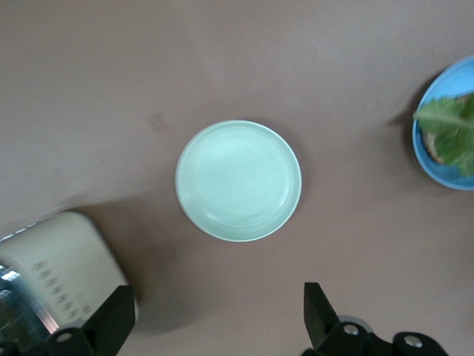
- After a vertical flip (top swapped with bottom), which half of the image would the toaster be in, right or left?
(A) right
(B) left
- B
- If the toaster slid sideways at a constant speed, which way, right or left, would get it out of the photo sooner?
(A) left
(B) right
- A
